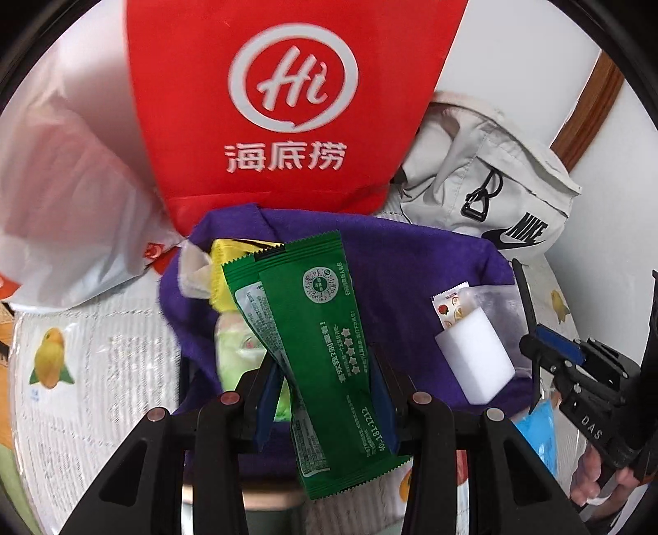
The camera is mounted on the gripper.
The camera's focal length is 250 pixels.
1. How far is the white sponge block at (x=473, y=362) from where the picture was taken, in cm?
roughly 18.7 centimeters
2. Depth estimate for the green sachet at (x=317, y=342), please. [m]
roughly 0.103 meters
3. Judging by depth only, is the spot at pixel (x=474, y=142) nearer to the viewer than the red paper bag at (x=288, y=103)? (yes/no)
no
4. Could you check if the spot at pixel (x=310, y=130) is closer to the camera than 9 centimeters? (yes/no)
no
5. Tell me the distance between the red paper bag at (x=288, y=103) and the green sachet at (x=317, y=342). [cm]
roughly 15.3 centimeters
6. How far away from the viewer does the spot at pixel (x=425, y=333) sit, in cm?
roughly 22.6 centimeters
